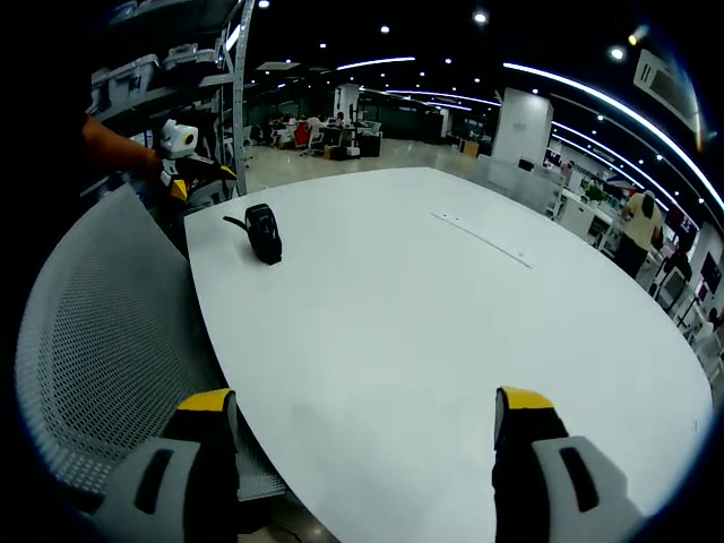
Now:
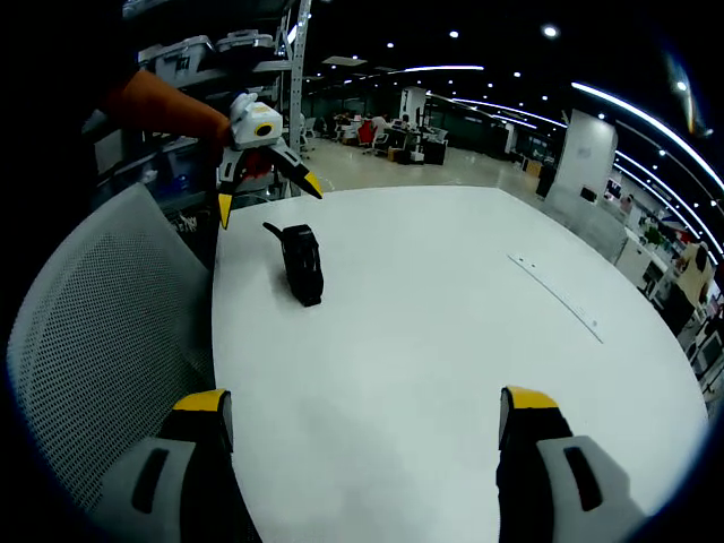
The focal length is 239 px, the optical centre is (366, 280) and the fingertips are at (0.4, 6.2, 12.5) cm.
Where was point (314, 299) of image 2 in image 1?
[276, 257]
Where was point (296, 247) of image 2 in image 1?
[258, 219]
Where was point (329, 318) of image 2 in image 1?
[293, 283]
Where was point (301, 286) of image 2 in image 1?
[264, 249]
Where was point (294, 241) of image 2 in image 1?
[256, 215]
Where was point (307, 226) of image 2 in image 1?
[264, 204]
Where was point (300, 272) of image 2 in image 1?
[262, 237]
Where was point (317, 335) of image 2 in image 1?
[284, 295]
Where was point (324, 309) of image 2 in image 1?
[286, 274]
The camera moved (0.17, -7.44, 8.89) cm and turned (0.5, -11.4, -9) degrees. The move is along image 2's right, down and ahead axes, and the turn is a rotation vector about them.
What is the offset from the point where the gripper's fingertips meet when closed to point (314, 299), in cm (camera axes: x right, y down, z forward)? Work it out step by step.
In image 1: (276, 257)
Lens distortion: small
Corrected for the turn = (276, 257) rotated by (-0.5, 11.4, 9) degrees = (331, 251)
Parallax in y = 251 − 299 = -48 px
Pixels from centre = 251 − 280 = -29 px
Depth = (focal length × move down − pixels from centre × move ahead) ÷ parallax = (239 × (-7.44) − (-29) × 8.89) ÷ (-48) = (-1778.16 − (-257.81)) ÷ (-48) = -1520.35 ÷ (-48) = 31.7 cm
Right of the camera ≈ -7.0 cm
Down from the camera ≈ 2.7 cm
Offset = (right, down, depth) − fingertips = (-7.0, 2.7, 31.7) − (0.4, 6.2, 12.5) = (-7.4, -3.5, 19.2) cm
Between the fingers? no
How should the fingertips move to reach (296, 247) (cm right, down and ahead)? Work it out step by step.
In image 1: (258, 219)
Lens distortion: too large to triangulate
Estimated depth ≈ 28.5 cm
Right of the camera ≈ -8.5 cm
Down from the camera ≈ -4.1 cm
Offset = (right, down, depth) − fingertips = (-8.5, -4.1, 28.5) − (0.4, 6.2, 12.5) = (-8.9, -10.3, 16.0) cm
Between the fingers? no
